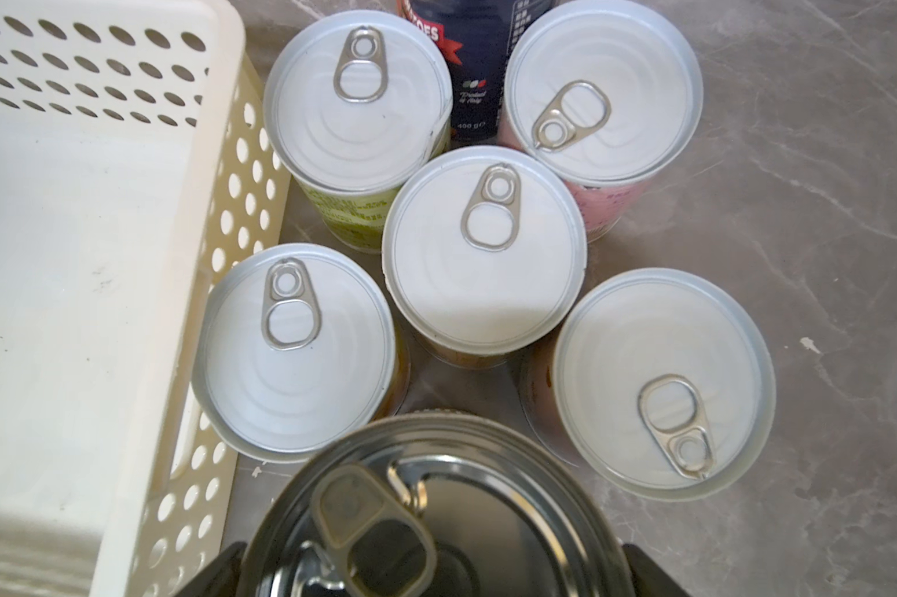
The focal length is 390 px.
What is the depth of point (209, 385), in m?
0.138
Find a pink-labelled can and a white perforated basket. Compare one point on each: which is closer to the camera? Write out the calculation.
Pink-labelled can: at (606, 85), depth ≈ 15.2 cm
White perforated basket: at (73, 109), depth ≈ 20.8 cm
Depths: 15.2 < 20.8
Answer: pink-labelled can
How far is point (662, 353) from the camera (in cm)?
13.7
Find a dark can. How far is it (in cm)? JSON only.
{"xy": [474, 25], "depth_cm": 15.1}
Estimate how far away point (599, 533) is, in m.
0.080
